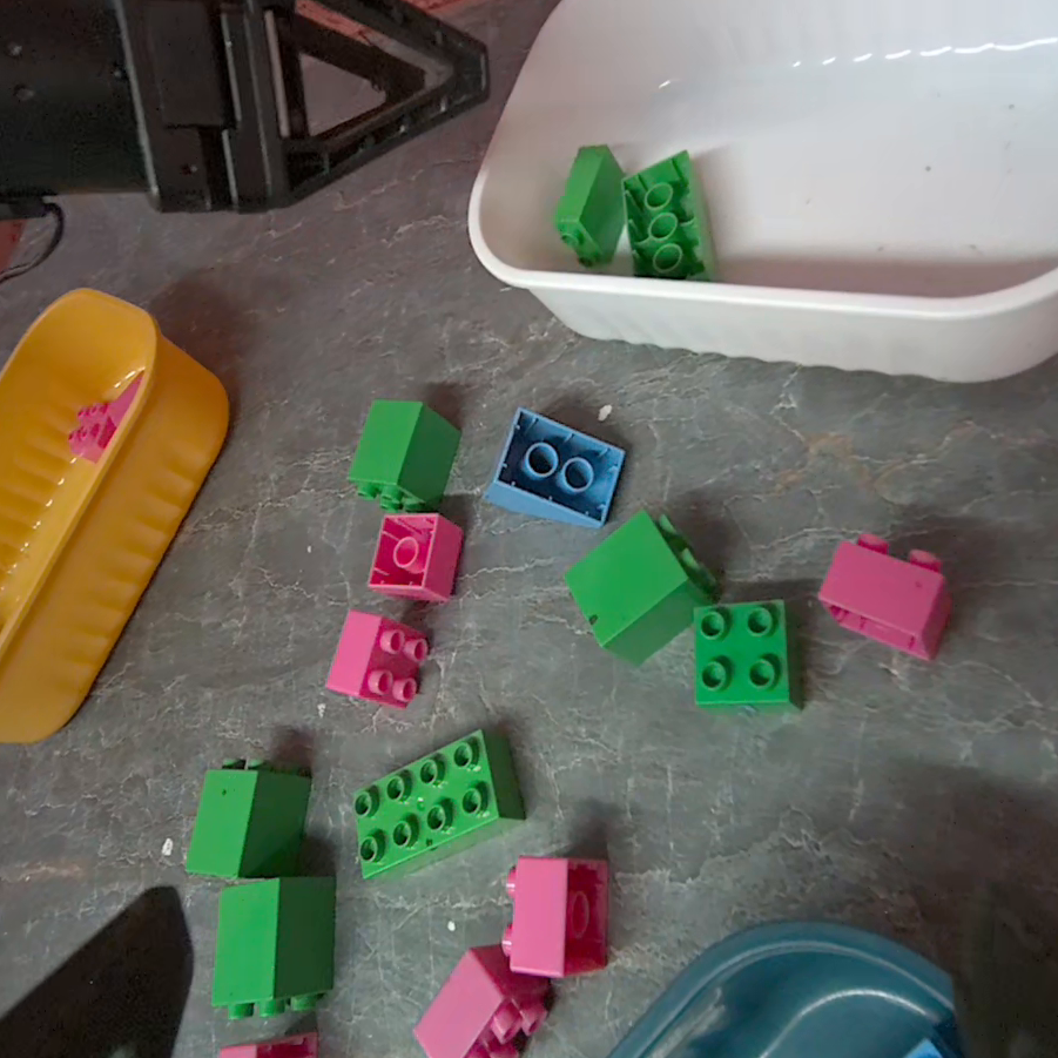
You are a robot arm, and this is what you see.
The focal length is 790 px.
Question: In this photo, which way must the small green brick at pixel column 447, row 802 travel vertically to reach the white bin at pixel column 917, row 58: up or down?
Answer: up

Question: left or right: which way does the yellow bin at pixel column 24, row 513 go to reach the white bin at pixel column 917, row 58?
Answer: right

Question: Someone wants to drag the small green brick at pixel column 447, row 802 to the yellow bin at pixel column 24, row 513. Do they drag it right or left in the picture?
Answer: left

